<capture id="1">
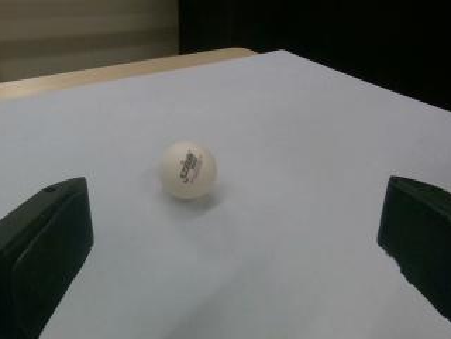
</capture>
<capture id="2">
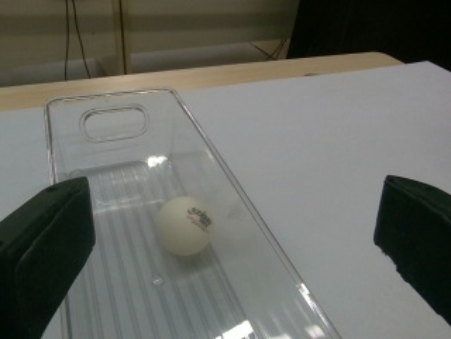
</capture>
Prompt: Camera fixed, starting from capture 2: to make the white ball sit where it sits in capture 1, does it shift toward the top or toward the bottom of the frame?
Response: Toward the top

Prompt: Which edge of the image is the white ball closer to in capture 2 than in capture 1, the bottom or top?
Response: Bottom

